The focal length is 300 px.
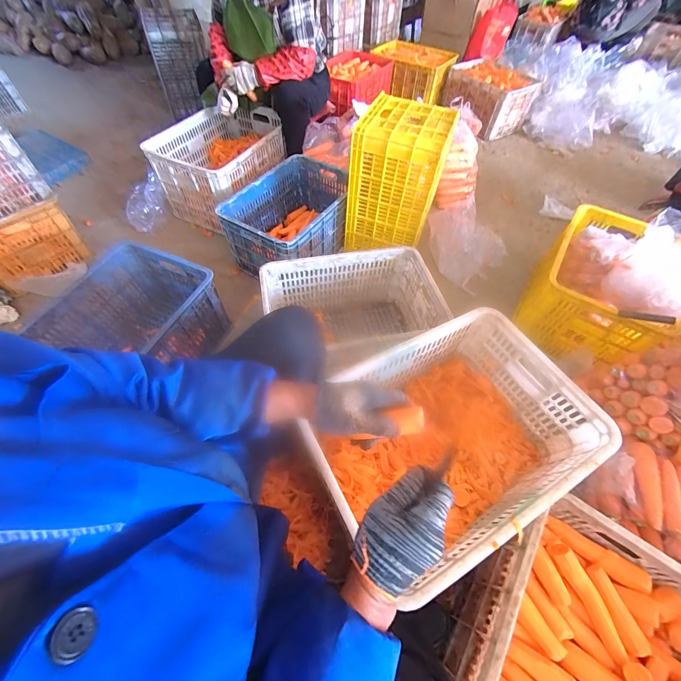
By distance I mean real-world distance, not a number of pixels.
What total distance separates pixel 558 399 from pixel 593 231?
2.351ft

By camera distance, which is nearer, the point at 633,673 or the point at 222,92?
the point at 633,673

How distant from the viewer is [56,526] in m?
0.166

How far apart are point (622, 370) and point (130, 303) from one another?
1.642 metres

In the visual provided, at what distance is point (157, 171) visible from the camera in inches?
53.93

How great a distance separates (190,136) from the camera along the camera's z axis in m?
1.519

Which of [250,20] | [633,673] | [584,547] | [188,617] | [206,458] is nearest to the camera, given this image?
[188,617]

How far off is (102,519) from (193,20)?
2402mm

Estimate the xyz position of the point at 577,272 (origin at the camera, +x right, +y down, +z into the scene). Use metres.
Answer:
(0.870, -0.249, 1.108)

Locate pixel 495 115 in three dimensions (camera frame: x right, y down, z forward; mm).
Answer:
(1050, -1517, 2040)

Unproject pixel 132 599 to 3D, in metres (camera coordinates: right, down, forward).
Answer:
(-0.124, 0.154, 0.180)

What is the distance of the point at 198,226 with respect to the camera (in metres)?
1.527

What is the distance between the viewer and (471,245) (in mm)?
1476

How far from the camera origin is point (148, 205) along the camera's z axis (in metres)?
1.381

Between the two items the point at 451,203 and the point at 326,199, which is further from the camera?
the point at 451,203

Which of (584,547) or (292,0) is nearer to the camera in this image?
(584,547)

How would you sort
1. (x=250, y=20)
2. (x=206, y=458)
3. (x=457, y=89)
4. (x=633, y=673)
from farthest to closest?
1. (x=457, y=89)
2. (x=250, y=20)
3. (x=633, y=673)
4. (x=206, y=458)

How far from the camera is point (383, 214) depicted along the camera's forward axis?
1.194 m

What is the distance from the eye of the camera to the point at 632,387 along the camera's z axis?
2.789 feet

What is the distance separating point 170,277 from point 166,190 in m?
0.643

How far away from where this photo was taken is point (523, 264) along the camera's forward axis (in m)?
1.382

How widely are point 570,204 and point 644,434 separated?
1456 mm

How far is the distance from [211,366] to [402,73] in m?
2.772
